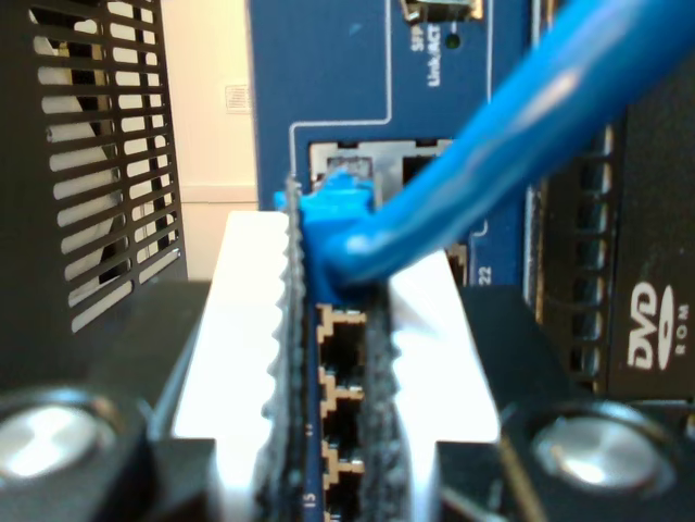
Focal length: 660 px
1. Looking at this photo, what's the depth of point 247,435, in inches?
About 2.6 in
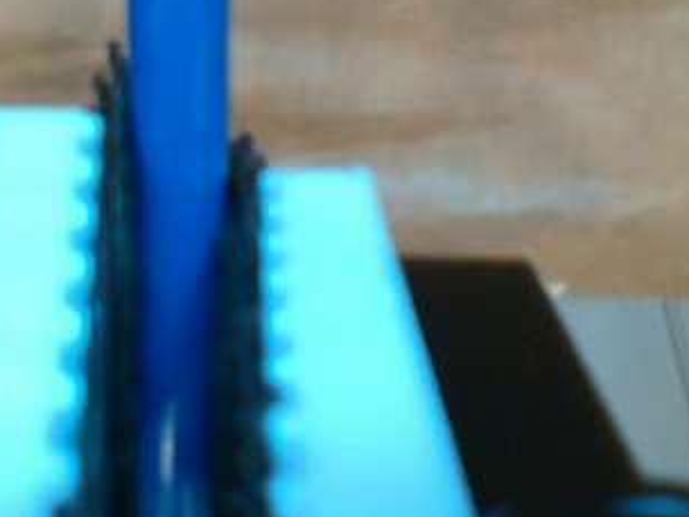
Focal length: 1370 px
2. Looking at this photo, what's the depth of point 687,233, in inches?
About 18.6 in
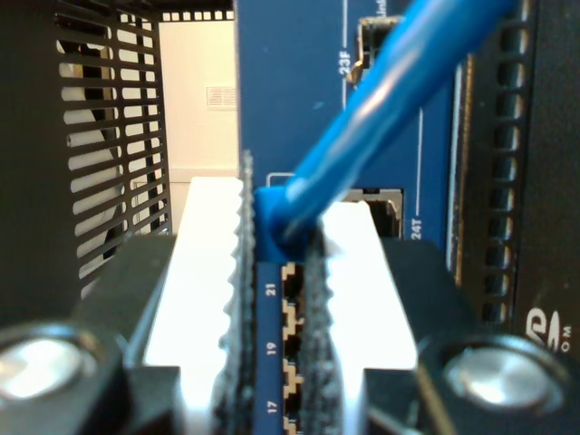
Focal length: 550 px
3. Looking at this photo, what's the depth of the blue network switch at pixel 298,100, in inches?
About 4.7 in
